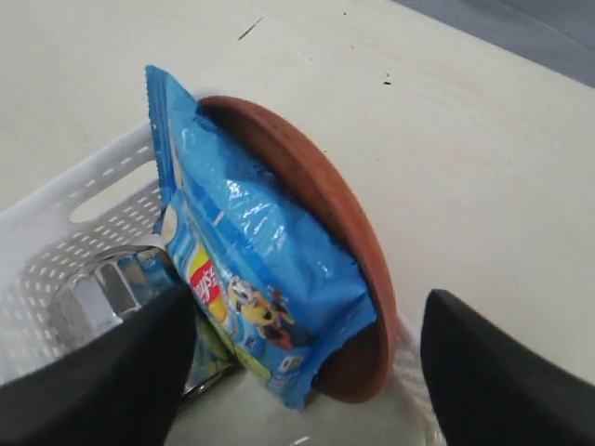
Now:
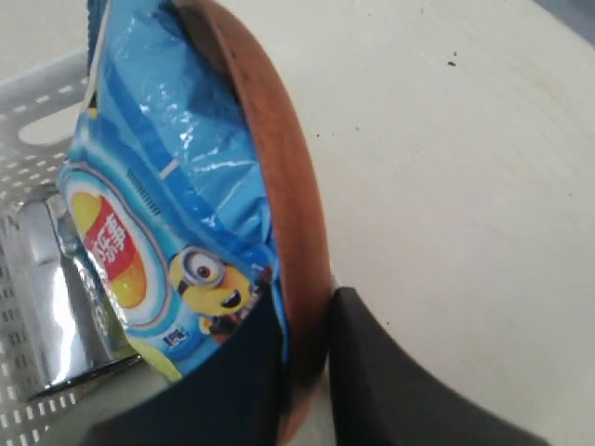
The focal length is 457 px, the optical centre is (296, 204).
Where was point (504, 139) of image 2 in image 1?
[444, 134]
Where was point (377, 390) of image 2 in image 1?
on the gripper
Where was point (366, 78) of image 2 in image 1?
[321, 110]
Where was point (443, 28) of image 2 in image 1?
[373, 56]
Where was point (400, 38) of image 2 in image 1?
[340, 71]
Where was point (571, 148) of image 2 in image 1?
[499, 128]
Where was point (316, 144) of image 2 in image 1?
hidden
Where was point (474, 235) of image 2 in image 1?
[442, 216]
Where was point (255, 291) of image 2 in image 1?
moved
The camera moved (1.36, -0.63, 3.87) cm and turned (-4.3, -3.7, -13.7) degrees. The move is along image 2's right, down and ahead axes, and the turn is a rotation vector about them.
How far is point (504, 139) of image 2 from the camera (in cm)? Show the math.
In image 1: (444, 134)
Lens distortion: small
Corrected for the turn = (444, 134) rotated by (4.3, 3.7, 13.7) degrees = (496, 139)
Disparity in x = 496 − 504 = -8 px, too small to triangulate
Depth by eye ≈ 25.3 cm
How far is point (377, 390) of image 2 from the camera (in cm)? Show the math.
In image 1: it moves with the camera, so can't triangulate
Depth by eye ≈ 7.0 cm
